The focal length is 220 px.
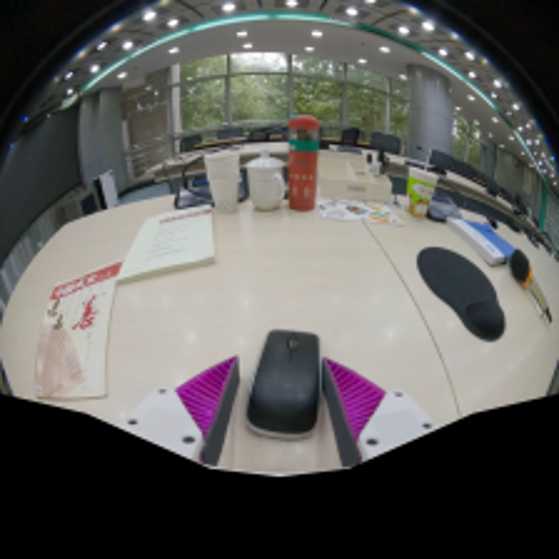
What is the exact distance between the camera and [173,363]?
0.653 feet

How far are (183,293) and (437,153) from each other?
3.950m

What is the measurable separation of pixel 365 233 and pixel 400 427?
0.400 meters

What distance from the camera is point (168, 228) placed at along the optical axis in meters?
0.422

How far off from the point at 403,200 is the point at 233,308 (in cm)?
64.8

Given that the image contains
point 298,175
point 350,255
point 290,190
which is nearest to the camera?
point 350,255

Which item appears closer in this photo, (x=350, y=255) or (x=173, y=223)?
(x=350, y=255)

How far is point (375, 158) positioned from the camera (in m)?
0.558

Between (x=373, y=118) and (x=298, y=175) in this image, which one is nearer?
(x=298, y=175)

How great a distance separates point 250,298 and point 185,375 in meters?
0.127

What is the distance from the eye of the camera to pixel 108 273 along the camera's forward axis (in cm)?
31.6

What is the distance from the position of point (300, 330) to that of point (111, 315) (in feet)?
0.881

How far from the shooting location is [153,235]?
1.320 feet

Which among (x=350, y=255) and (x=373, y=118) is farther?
(x=373, y=118)

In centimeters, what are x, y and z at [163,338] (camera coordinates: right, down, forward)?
(-13.6, 6.9, 22.3)

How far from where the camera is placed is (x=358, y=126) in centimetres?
419.4

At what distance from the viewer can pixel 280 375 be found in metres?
0.150

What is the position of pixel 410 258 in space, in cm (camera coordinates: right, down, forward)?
(23.9, -3.8, 34.8)

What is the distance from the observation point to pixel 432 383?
16.9 cm

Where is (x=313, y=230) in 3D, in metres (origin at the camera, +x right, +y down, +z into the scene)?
(0.065, -0.093, 0.415)

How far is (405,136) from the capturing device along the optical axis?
4.082 m

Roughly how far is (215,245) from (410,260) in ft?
1.154

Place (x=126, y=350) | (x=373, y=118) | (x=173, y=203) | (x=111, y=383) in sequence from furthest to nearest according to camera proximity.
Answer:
1. (x=373, y=118)
2. (x=173, y=203)
3. (x=126, y=350)
4. (x=111, y=383)
